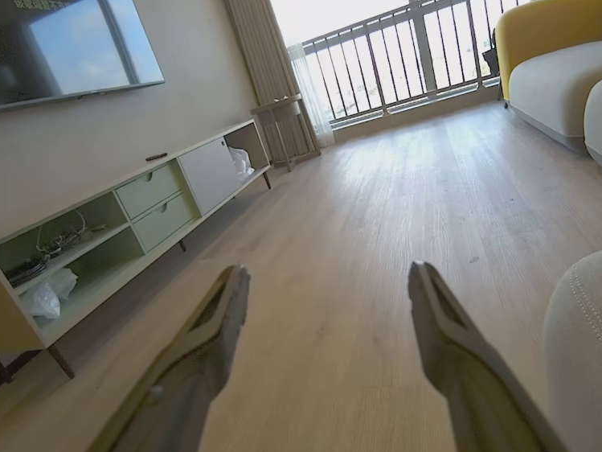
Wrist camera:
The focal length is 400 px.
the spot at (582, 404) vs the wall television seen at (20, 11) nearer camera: the spot at (582, 404)
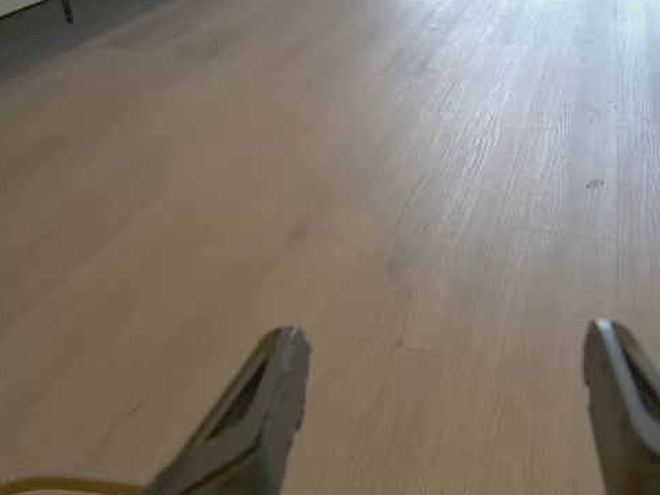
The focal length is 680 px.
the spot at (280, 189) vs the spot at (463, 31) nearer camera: the spot at (280, 189)
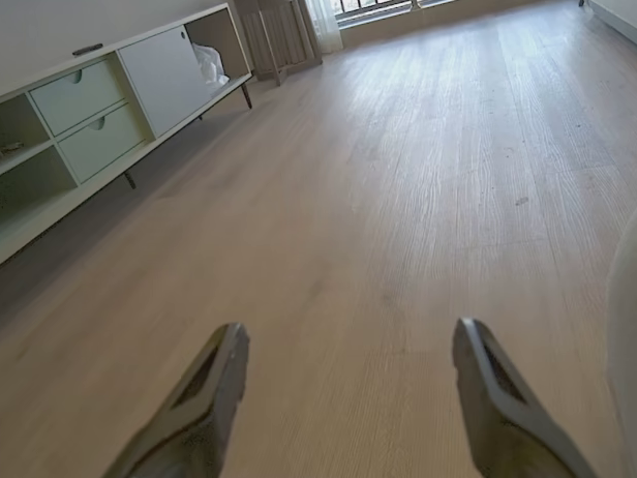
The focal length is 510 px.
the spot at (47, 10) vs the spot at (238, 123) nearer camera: the spot at (47, 10)
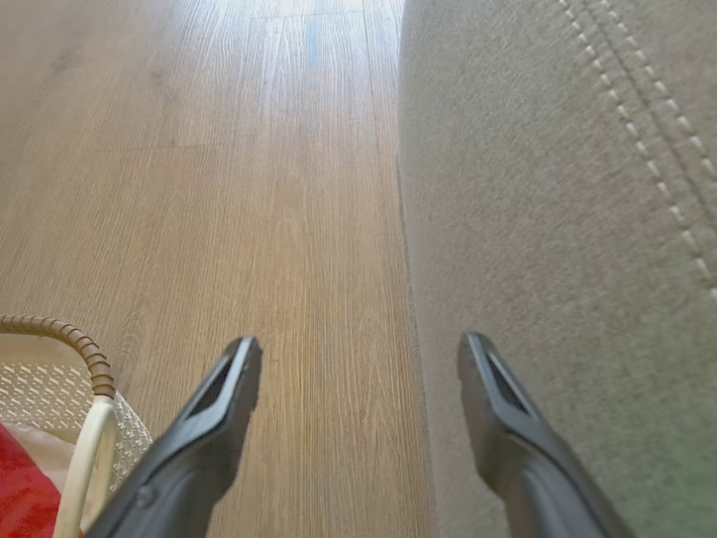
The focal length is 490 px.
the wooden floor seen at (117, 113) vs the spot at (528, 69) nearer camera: the spot at (528, 69)
